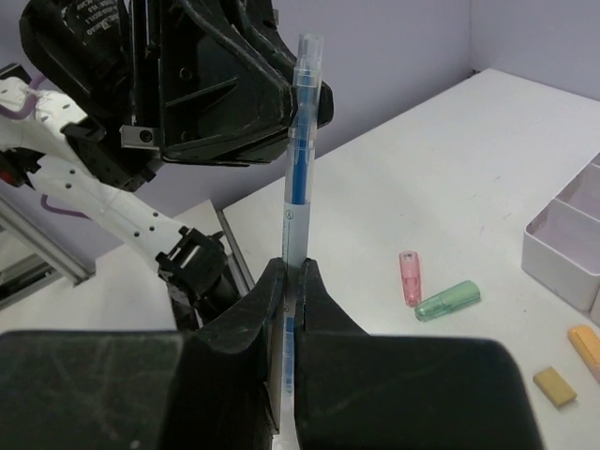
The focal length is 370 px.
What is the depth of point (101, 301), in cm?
67.4
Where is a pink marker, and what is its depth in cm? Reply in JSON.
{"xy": [409, 258], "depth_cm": 52.5}
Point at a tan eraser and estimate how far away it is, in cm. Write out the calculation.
Pixel: (553, 384)
Opposite edges: (545, 395), (563, 380)
Span in the image = sqrt((563 - 545)^2 + (395 - 380)^2) = 23 px
True span ≈ 2.4 cm
Depth = focal length * true span / span in the image = 370 * 2.4 / 23 = 38.6 cm
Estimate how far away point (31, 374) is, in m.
0.032
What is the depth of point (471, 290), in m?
0.464
